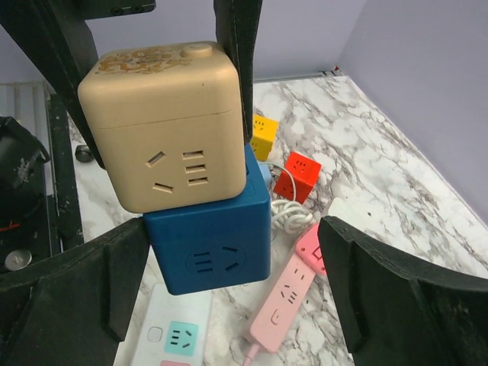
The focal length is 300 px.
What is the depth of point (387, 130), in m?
0.721
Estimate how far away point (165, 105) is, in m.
0.104
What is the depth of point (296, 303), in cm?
39.3
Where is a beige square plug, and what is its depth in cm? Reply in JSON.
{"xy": [162, 106], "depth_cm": 10.4}
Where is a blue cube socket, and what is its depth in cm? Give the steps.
Pixel: (210, 245)
Edges: (153, 248), (269, 207)
Size in pixels = √((269 − 153)² + (248 − 207)²) = 123 px
Actual size ≈ 5.7 cm
Distance = focal length × actual size ÷ size in pixels = 300 × 5.7 ÷ 123 = 13.9 cm
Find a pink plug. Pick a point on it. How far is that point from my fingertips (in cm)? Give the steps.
Where the fingertips would meet: pixel (233, 224), depth ≈ 14.9 cm
Pink plug: pixel (271, 322), depth ≈ 36.8 cm
Ahead = object depth − fingertip depth = 36.8 − 14.9 = 21.9 cm
Right of the fingertips ≈ 3.8 cm
Down from the fingertips ≈ 15.0 cm
Total distance = √(ahead² + right² + down²) = √(21.9² + 3.8² + 15.0²) = 26.8 cm
